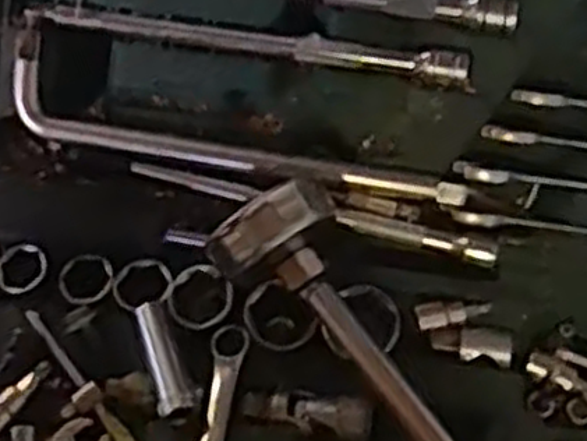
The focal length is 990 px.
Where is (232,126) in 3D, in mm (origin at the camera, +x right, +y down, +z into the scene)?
(-36, -55, 578)

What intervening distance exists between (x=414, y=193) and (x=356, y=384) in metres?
0.11

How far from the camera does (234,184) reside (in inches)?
22.14

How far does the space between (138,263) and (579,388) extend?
246mm

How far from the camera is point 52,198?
0.57 meters

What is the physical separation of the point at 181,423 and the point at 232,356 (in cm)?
4.1

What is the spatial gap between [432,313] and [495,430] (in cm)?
6.7

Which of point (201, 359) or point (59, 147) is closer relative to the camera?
point (201, 359)

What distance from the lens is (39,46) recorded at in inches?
21.95

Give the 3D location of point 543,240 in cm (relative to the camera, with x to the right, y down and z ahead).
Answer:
(14.0, 1.1, 55.1)

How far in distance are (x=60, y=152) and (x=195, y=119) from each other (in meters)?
0.08

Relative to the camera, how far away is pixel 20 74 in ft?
1.84

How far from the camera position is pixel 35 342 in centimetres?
53.4

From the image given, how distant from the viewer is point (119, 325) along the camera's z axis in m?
0.54

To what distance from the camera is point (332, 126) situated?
0.57 m

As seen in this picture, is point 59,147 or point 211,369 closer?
point 211,369

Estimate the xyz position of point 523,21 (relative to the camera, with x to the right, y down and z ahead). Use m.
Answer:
(0.128, -0.111, 0.540)

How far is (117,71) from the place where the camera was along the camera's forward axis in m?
0.56

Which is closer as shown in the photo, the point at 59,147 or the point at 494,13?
the point at 494,13

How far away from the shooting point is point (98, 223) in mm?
561

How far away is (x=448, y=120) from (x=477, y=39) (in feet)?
0.16
